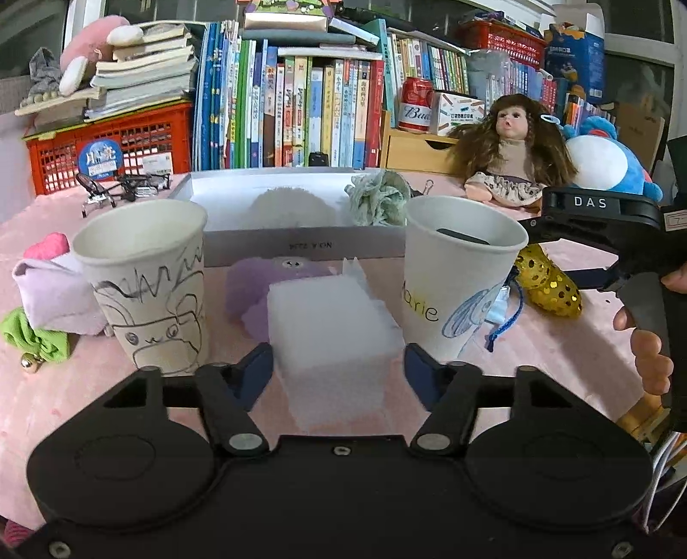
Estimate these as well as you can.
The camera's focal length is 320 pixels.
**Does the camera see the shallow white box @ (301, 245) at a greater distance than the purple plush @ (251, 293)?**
yes

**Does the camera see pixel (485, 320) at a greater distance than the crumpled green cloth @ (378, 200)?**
no

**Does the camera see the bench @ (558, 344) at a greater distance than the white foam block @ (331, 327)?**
yes

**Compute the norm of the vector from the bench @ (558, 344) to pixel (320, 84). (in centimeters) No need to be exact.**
~59 cm

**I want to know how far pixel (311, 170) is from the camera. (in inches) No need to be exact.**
~19 in

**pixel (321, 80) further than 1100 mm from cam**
no

